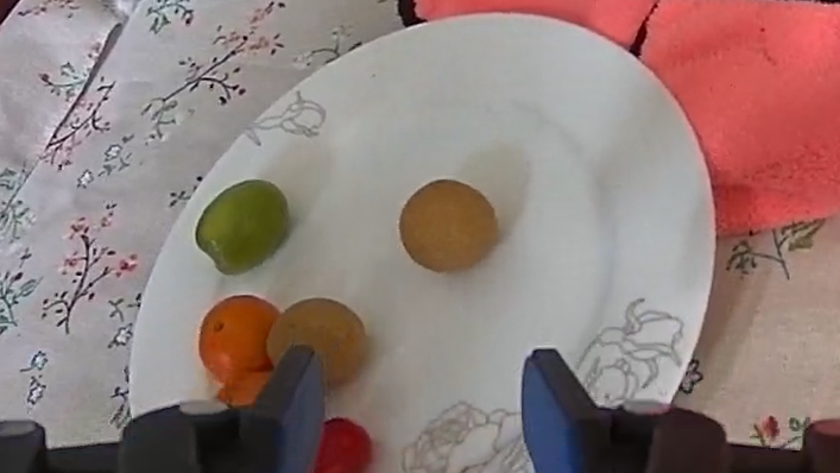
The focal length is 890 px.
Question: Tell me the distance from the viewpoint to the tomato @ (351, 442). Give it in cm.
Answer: 23.9

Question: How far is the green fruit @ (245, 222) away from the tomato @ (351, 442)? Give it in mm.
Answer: 95

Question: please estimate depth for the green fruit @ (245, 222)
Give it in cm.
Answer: 30.3

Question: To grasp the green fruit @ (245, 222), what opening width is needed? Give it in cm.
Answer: 3.4

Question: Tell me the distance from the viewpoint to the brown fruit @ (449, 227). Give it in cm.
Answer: 26.9

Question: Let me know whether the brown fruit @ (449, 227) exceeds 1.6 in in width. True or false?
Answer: False

